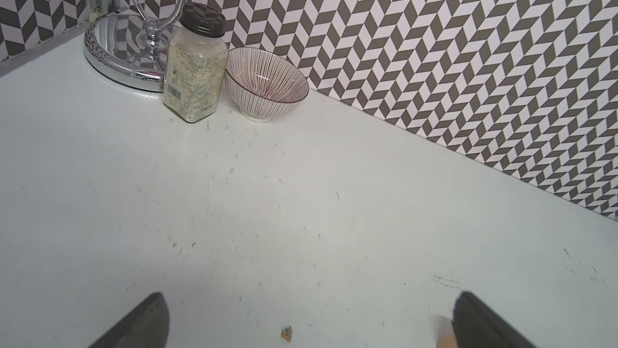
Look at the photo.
Q: To be centred horizontally in the shot, must the spice jar move to the right or to the left?
1. left 2. right
A: 2.
Q: The striped bowl near 266,83 is where the spice jar needs to go. Does it have to move closer to the camera or farther from the camera?
1. closer 2. farther
A: 2.
Q: Would the striped bowl near 266,83 need to travel left to come in line with the gripper, which stays still?
1. Yes 2. No
A: 2.
Q: Quick question: up or down in the image to get the gripper closer to the spice jar?
1. up 2. down
A: 1.
